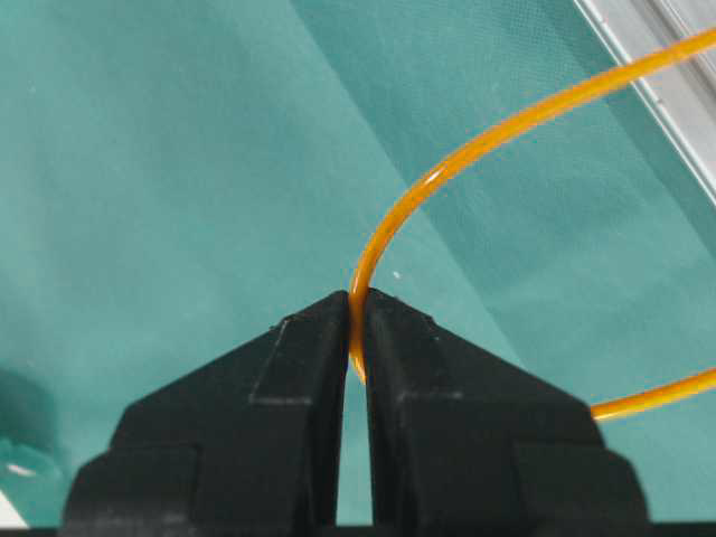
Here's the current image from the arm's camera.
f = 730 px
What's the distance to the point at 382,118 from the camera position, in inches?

11.1 inches.

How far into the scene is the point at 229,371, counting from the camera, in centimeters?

9.4 centimeters.

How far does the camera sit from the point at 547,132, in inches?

10.4 inches.

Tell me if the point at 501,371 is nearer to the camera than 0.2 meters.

Yes.

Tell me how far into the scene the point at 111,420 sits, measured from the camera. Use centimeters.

34.7 centimeters.

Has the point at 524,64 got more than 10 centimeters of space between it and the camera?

Yes.

